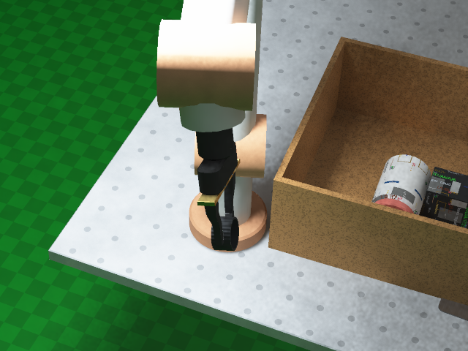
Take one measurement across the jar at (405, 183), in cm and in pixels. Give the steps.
Real span ≈ 8.0 cm
Endpoints: (381, 175), (425, 190)
Apparent span = sqrt((425 - 381)^2 + (190 - 175)^2) = 46 px
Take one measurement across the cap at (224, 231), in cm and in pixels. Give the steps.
Real span ≈ 4.3 cm
Endpoints: (224, 216), (224, 250)
Apparent span = 250 - 216 = 34 px
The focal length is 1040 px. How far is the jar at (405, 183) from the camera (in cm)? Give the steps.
Depth = focal length * real span / apparent span = 1040 * 8.0 / 46 = 180.9 cm
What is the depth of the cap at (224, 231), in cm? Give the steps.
Depth = focal length * real span / apparent span = 1040 * 4.3 / 34 = 131.5 cm
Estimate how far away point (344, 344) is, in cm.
167.1
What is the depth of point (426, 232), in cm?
164.5
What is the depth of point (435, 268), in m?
1.70
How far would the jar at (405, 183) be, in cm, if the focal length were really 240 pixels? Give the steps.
Depth = focal length * real span / apparent span = 240 * 8.0 / 46 = 41.7 cm
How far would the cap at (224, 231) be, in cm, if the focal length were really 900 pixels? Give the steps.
Depth = focal length * real span / apparent span = 900 * 4.3 / 34 = 113.8 cm
